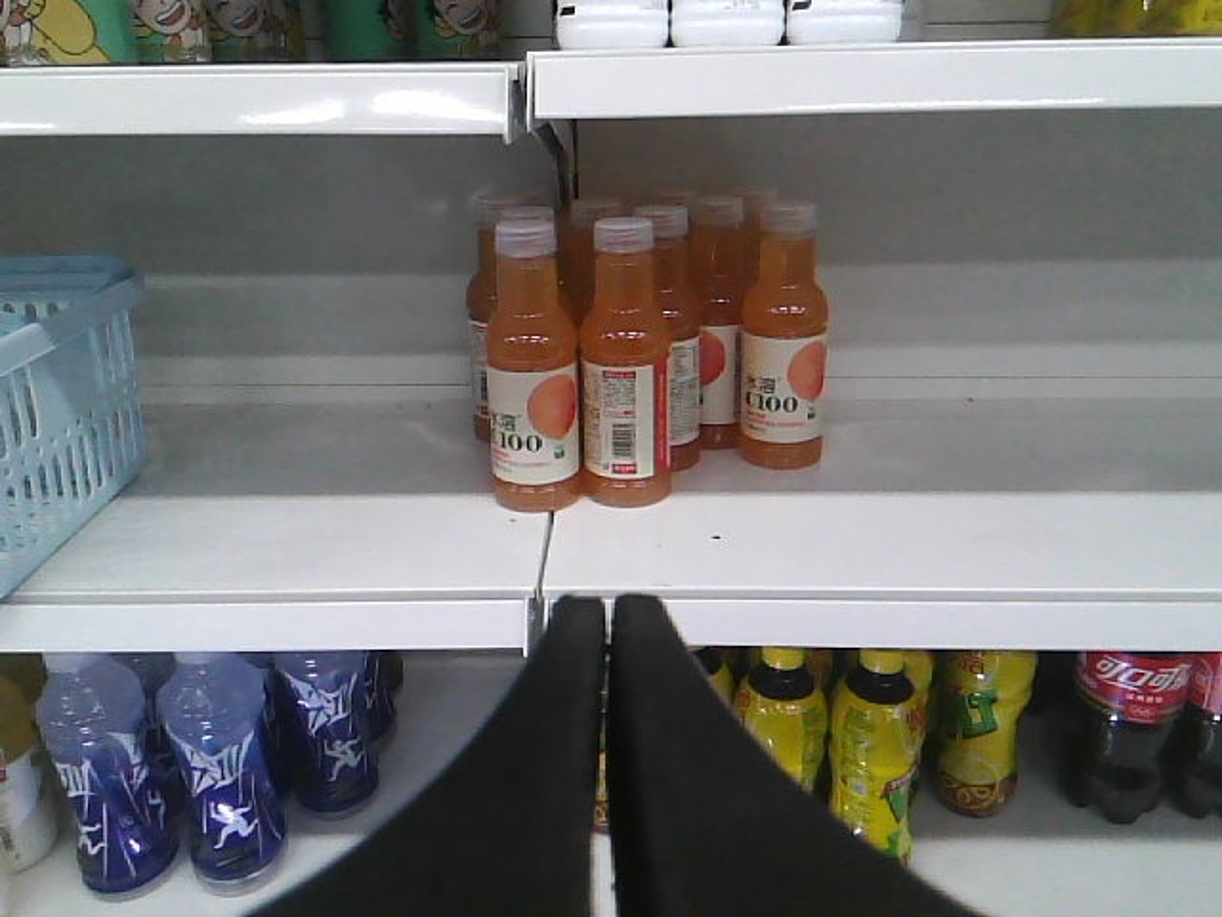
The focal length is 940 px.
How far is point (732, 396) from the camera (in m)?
0.750
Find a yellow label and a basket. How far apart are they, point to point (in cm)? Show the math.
Yellow label: at (875, 746), depth ~ 66.7 cm
Basket: at (69, 400), depth ~ 61.7 cm
Gap across the image ~ 58.9 cm
Depth gap = 66.7 - 61.7 = 5.0 cm
Total distance = sqrt(gap across the image**2 + depth gap**2) = sqrt(58.9**2 + 5.0**2) = 59.1 cm
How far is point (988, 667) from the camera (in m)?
0.731
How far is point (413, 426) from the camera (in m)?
0.821
